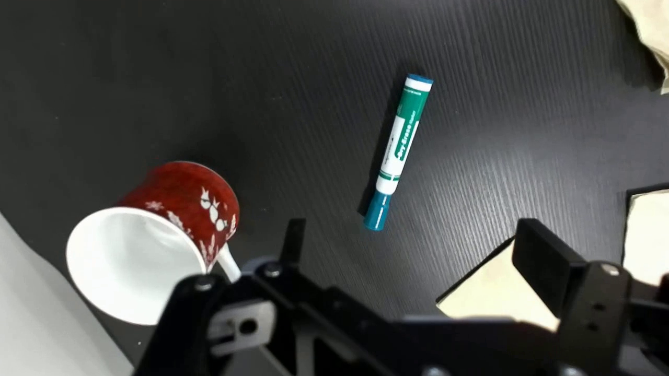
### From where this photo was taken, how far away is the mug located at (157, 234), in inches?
about 12.9 in

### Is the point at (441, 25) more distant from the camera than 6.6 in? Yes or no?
yes

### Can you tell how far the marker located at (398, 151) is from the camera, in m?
about 0.295 m

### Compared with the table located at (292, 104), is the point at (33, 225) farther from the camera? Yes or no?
yes

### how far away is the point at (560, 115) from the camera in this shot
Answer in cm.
about 29.8 cm

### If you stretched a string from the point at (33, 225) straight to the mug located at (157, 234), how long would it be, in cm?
about 12.3 cm

